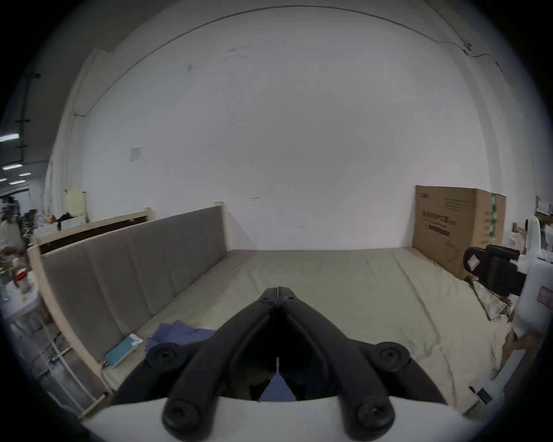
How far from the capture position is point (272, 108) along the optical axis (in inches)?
39.92

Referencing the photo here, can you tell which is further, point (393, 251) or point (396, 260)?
point (393, 251)

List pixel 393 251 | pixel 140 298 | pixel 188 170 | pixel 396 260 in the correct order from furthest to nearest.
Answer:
pixel 188 170, pixel 393 251, pixel 396 260, pixel 140 298

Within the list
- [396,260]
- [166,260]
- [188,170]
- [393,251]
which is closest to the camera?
[166,260]

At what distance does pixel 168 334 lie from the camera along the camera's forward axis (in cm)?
38.5

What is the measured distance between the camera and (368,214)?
1.066 metres

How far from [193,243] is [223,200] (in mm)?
498

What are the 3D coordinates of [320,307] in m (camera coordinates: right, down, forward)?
(0.167, 0.326, 0.554)

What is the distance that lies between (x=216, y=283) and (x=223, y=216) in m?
0.559

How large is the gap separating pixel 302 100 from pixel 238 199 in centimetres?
88.1

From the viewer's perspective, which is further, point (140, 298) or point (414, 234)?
point (414, 234)

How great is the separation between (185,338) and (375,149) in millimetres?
1463

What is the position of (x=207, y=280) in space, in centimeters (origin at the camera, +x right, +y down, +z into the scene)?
(-36.8, 31.1, 78.3)

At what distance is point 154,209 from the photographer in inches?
52.18

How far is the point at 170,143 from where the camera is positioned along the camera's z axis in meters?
1.174

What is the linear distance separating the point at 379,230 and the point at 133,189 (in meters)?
2.405

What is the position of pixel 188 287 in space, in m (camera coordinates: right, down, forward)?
(-0.442, 0.331, 0.703)

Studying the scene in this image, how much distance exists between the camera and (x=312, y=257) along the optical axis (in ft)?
3.433

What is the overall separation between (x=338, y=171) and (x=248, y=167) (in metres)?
0.635

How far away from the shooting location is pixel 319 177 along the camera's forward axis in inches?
42.23

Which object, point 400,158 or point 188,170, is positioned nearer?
point 400,158

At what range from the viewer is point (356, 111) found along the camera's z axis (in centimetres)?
92.0

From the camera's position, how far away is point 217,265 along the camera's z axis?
0.980 m
